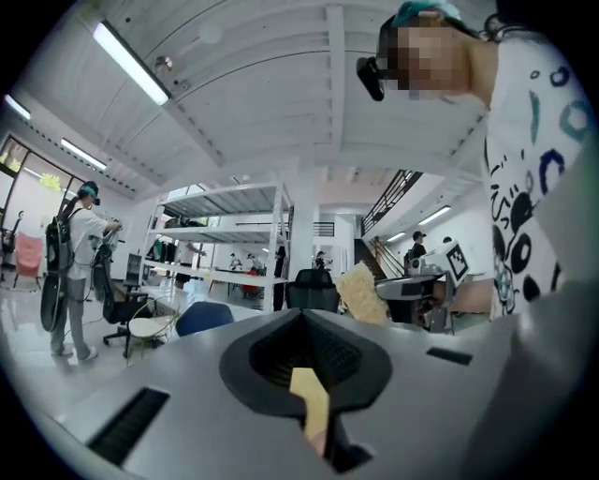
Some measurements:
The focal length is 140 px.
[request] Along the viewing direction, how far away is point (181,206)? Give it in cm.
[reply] 166.1
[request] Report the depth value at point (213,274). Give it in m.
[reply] 1.107
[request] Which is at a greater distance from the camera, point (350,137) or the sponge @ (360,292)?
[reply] point (350,137)
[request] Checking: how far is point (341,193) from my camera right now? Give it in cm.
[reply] 611.2
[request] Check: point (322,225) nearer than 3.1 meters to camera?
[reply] no
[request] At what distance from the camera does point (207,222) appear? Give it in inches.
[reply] 247.0
